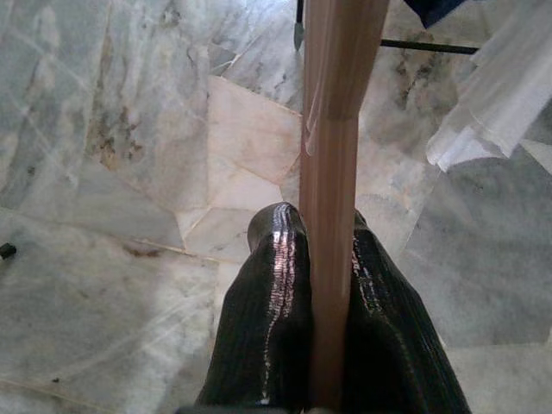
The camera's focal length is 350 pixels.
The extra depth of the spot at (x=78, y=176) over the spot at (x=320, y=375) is 77.0 cm.
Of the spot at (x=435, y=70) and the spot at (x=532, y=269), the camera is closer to the spot at (x=532, y=269).
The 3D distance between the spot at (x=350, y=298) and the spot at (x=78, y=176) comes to 91.1 cm.
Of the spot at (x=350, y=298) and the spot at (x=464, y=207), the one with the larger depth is the spot at (x=464, y=207).
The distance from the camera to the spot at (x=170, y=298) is 71.4 cm.
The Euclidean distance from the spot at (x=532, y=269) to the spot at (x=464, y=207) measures 18.4 cm.
